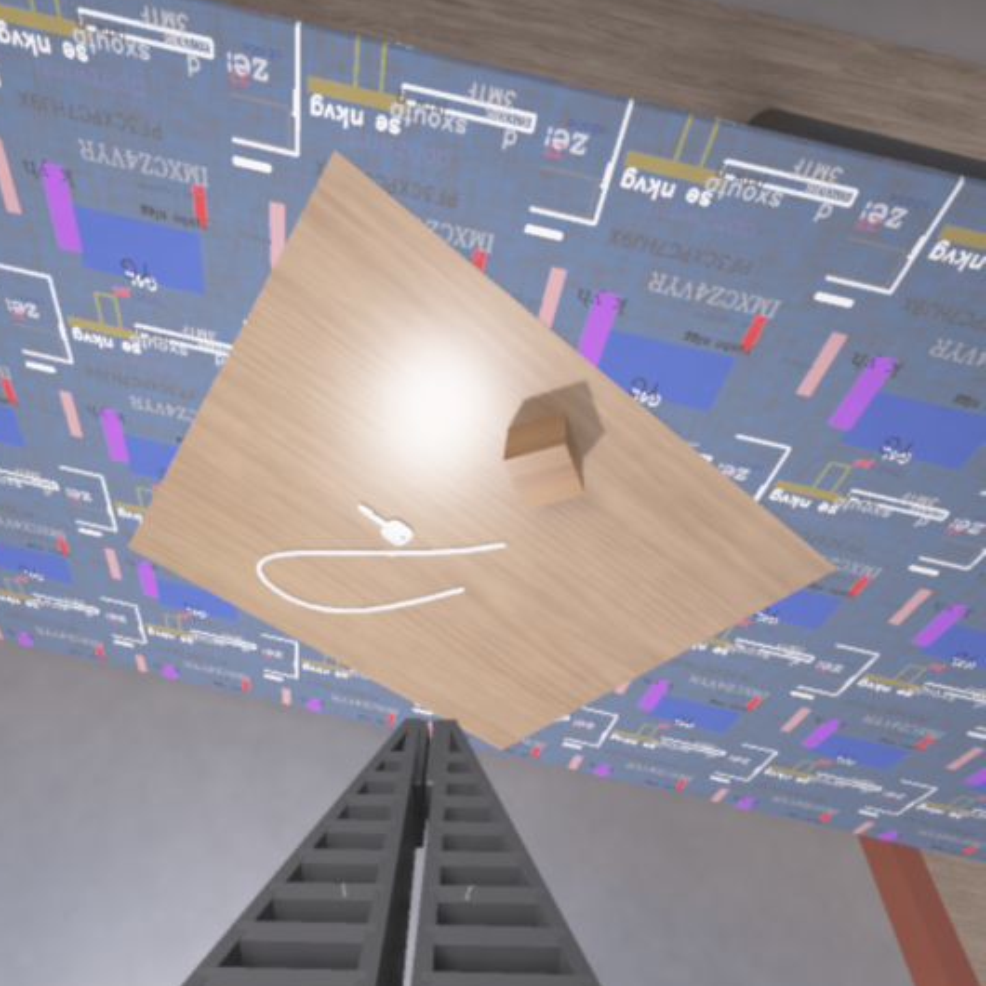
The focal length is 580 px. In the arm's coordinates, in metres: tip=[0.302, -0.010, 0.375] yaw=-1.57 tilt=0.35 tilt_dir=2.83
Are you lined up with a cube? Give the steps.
Cube: pixel (544, 460)
Spot straight below the gripper: (514, 307)
Offset right in the image ≈ 0.028 m
Offset up in the image ≈ -0.089 m
Image right, in the arm's axes = (cos(yaw), sin(yaw)) = (cos(-1.57), sin(-1.57)) = (0.001, -1.000)
Image up, in the arm's axes = (-sin(yaw), cos(yaw)) = (1.000, 0.001)
Move = offset right · image right + offset up · image up = 0.028 · (0.001, -1.000) + (-0.089) · (1.000, 0.001) = (-0.089, -0.028) m
New position = tip + move = (0.302, -0.010) + (-0.089, -0.028) = (0.213, -0.038) m
Length of the move = √((-0.089)² + (-0.028)²) = 0.093 m
Lined up (within 0.02 m)? 0.093 ≥ 0.02, so no
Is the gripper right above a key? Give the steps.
Key: pixel (391, 527)
Spot straight below the gripper: (514, 307)
Offset right in the image ≈ -0.098 m
Offset up in the image ≈ -0.199 m
Image right, in the arm's axes = (cos(yaw), sin(yaw)) = (cos(-1.57), sin(-1.57)) = (0.001, -1.000)
Image up, in the arm's axes = (-sin(yaw), cos(yaw)) = (1.000, 0.001)
Move = offset right · image right + offset up · image up = -0.098 · (0.001, -1.000) + (-0.199) · (1.000, 0.001) = (-0.199, 0.098) m
New position = tip + move = (0.302, -0.010) + (-0.199, 0.098) = (0.103, 0.088) m
Length of the move = √((-0.199)² + 0.098²) = 0.222 m
Lined up (within 0.02 m)? 0.222 ≥ 0.02, so no
